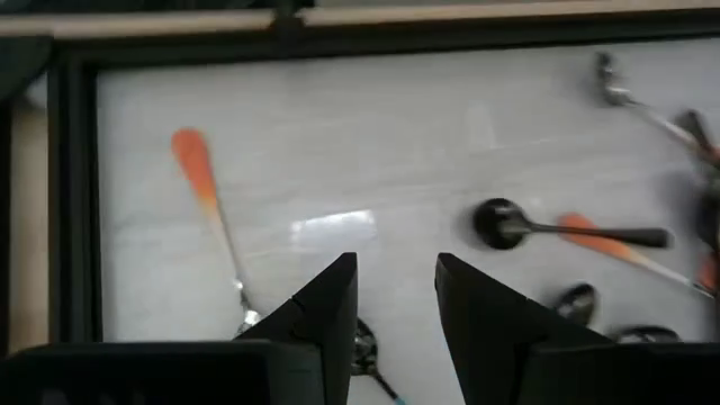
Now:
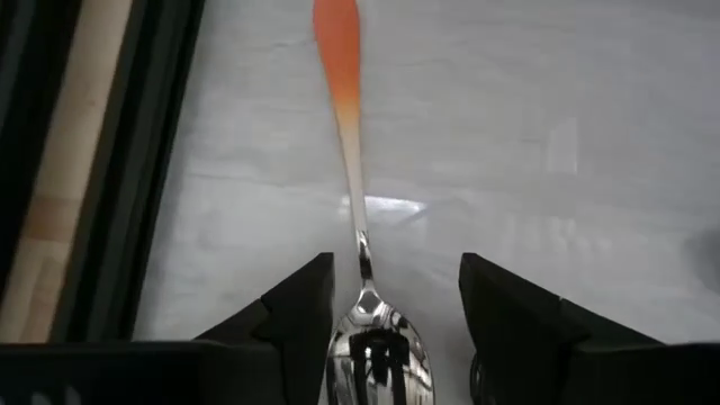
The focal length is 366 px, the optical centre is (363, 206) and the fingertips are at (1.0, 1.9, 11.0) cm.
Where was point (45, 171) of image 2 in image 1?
[14, 297]
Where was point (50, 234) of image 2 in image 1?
[29, 339]
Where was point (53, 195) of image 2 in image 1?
[25, 311]
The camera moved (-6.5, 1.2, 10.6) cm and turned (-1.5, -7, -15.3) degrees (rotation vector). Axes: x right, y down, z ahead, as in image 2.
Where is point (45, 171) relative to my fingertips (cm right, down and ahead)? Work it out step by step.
Match in image 1: (14, 297)
Lens distortion: small
With the camera's turn undone = (14, 297) rotated by (1.5, 7, 15.3) degrees = (83, 199)
Parallax in x = 83 - 45 = 38 px
Pixels from centre = 83 - 363 = -280 px
Depth = (focal length * move right - pixels from centre * move ahead) / parallax = (366 * (-6.5) - (-280) * 10.6) / 38 = (-2379 - (-2968)) / 38 = 589 / 38 = 15.5 cm
Right of the camera: about -13.7 cm
Down from the camera: about -1.5 cm
Offset = (right, down, depth) - fingertips = (-13.7, -1.5, 15.5) - (1.0, 1.9, 11.0) = (-14.7, -3.4, 4.5) cm
If I closed now, would that point be between the fingertips? no
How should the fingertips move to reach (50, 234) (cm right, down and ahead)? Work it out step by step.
Match in image 1: (29, 339)
Lens distortion: small
With the camera's turn undone = (29, 339) rotated by (1.5, 7, 15.3) degrees = (86, 239)
Parallax in x = 86 - 50 = 36 px
Pixels from centre = 86 - 363 = -277 px
Depth = (focal length * move right - pixels from centre * move ahead) / parallax = (366 * (-6.5) - (-277) * 10.6) / 36 = (-2379 - (-2936.2)) / 36 = 557.2 / 36 = 15.5 cm
Right of the camera: about -13.5 cm
Down from the camera: about 1.2 cm
Offset = (right, down, depth) - fingertips = (-13.5, 1.2, 15.5) - (1.0, 1.9, 11.0) = (-14.5, -0.7, 4.5) cm
If I closed now, would that point be between the fingertips? no
